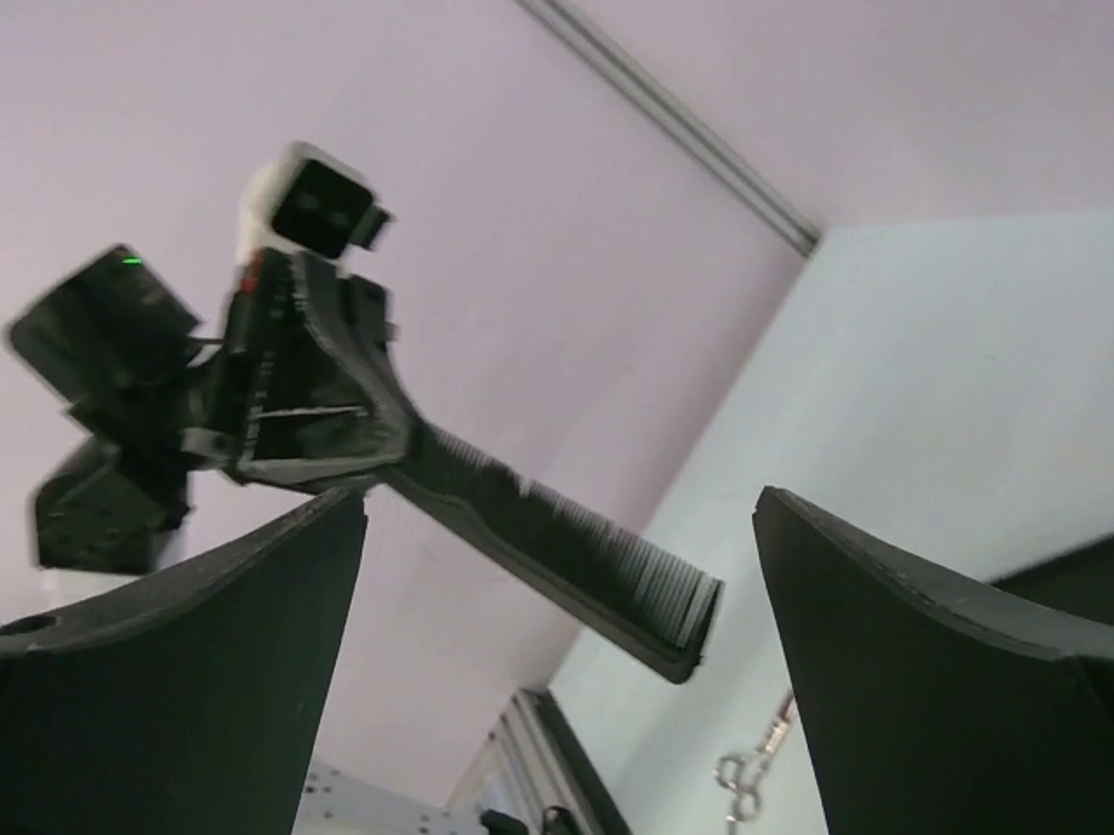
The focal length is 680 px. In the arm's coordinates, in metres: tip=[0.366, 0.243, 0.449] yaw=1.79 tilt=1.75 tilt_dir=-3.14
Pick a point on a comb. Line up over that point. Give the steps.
Comb: at (557, 540)
Where the gripper would land: (700, 585)
Offset right in the picture ≈ -0.032 m
Offset up in the picture ≈ 0.027 m
Picture right, in the arm's axes = (cos(yaw), sin(yaw)) = (cos(1.79), sin(1.79)) = (-0.217, 0.976)
Picture up, in the arm's axes = (-sin(yaw), cos(yaw)) = (-0.976, -0.217)
Move = offset right · picture right + offset up · picture up = -0.032 · (-0.217, 0.976) + 0.027 · (-0.976, -0.217) = (-0.019, -0.037) m
Target = tip + move = (0.366, 0.243) + (-0.019, -0.037) = (0.347, 0.206) m
Length of the move = √((-0.019)² + (-0.037)²) = 0.042 m
Lined up before moving (within 0.02 m)? 0.042 ≥ 0.02, so no
